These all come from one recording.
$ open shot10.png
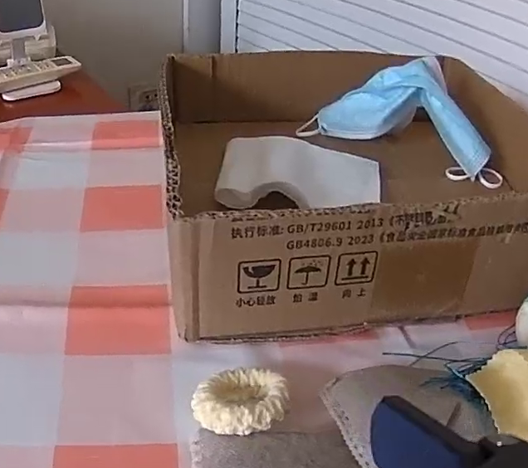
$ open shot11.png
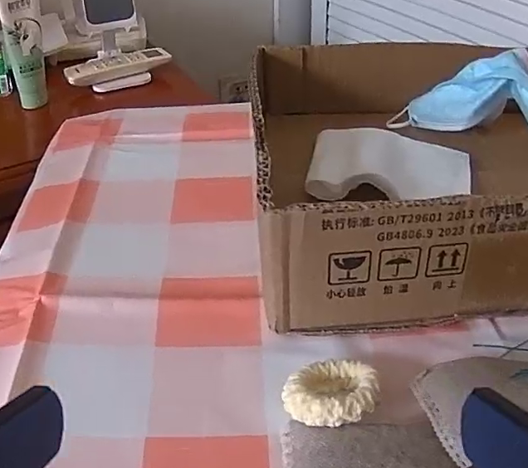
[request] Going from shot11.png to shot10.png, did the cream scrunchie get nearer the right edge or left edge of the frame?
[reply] left edge
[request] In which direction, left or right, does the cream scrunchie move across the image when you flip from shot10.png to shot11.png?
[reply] right
